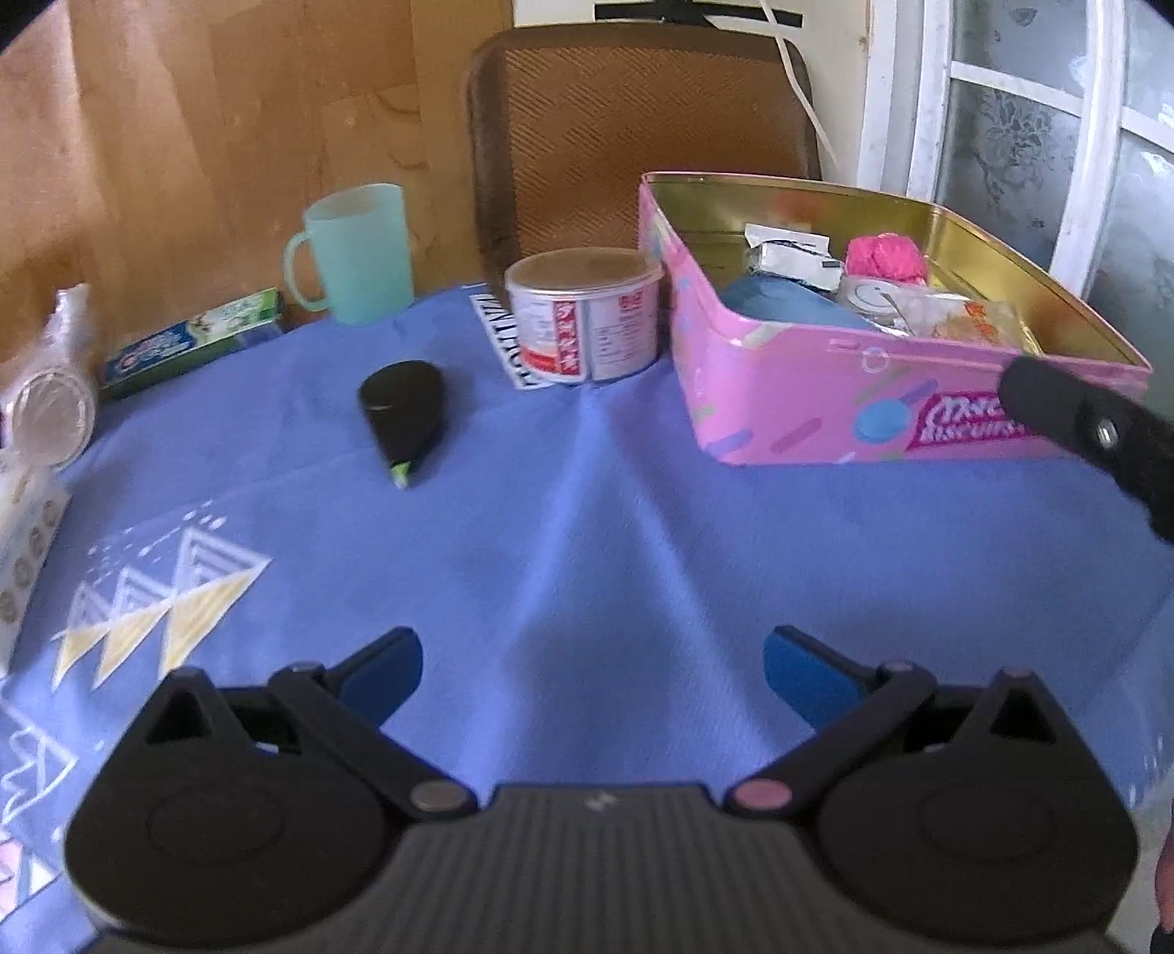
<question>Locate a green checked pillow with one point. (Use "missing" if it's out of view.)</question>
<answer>missing</answer>
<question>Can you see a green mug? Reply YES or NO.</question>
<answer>YES</answer>
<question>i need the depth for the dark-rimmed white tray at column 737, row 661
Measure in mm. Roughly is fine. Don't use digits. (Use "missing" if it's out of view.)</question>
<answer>missing</answer>
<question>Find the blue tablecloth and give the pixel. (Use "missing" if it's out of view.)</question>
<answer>column 587, row 528</answer>
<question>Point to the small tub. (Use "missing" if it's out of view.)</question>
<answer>column 582, row 315</answer>
